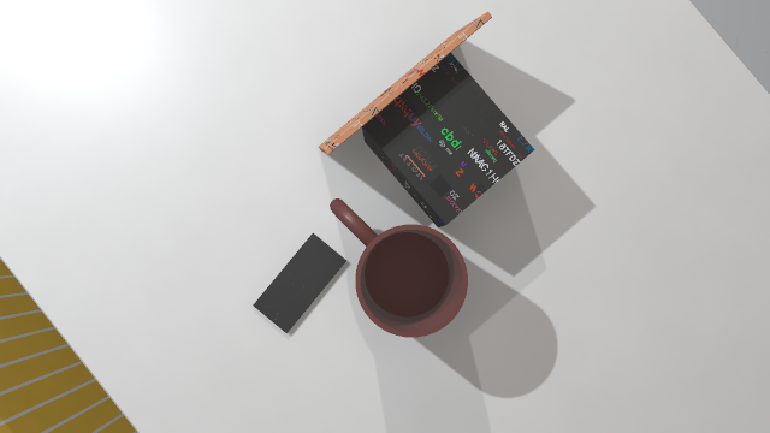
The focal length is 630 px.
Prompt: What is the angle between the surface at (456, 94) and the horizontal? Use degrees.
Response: About 0°.

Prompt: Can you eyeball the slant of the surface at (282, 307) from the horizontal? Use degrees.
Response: About 0°.

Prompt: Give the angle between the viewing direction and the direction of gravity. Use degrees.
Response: About 3°.

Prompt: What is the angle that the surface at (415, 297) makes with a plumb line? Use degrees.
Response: About 90°.

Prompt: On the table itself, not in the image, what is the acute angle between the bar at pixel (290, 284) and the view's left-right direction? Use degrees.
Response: About 51°.

